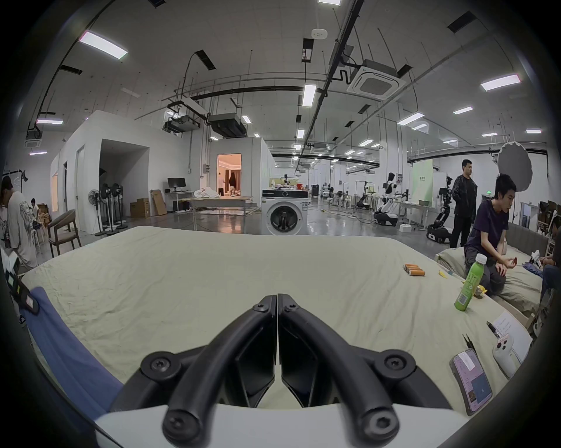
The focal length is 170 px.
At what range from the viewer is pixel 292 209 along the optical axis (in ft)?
6.98

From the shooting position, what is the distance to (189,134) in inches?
223.05

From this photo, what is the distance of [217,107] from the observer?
5907mm

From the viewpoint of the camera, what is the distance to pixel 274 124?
25.710ft

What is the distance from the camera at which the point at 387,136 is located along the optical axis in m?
5.36

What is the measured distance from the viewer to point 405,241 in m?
2.81

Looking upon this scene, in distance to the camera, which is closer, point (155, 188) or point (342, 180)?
point (155, 188)

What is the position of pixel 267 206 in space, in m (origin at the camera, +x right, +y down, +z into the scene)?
(-0.171, -0.225, 2.093)

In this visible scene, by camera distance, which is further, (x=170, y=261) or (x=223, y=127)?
(x=223, y=127)

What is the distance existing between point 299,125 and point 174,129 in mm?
6081

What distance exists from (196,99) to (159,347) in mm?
5767

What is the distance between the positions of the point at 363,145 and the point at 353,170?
5.144 feet

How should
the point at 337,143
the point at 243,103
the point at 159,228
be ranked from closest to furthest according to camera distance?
the point at 159,228 < the point at 243,103 < the point at 337,143

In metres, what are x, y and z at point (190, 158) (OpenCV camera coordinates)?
(-3.740, -2.771, 5.924)

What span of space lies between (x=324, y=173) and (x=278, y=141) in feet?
9.75

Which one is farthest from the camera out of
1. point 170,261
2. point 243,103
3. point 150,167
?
point 243,103

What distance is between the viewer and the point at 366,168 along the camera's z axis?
23.869 ft

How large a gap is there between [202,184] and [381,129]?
8075 mm

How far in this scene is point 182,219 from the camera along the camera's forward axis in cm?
421.9

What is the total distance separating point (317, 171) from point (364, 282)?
25.656 ft

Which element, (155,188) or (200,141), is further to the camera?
(200,141)

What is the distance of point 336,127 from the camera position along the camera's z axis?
297.21 inches

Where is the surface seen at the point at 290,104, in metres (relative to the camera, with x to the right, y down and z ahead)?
(0.446, -5.599, 6.404)
